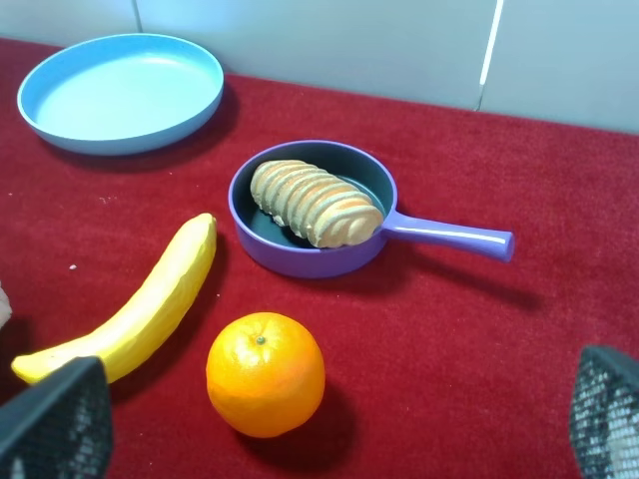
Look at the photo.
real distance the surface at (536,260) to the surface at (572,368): 104 mm
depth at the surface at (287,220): 510 mm
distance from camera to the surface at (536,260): 515 mm
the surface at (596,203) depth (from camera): 565 mm
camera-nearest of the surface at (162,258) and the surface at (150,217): the surface at (162,258)
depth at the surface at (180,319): 459 mm
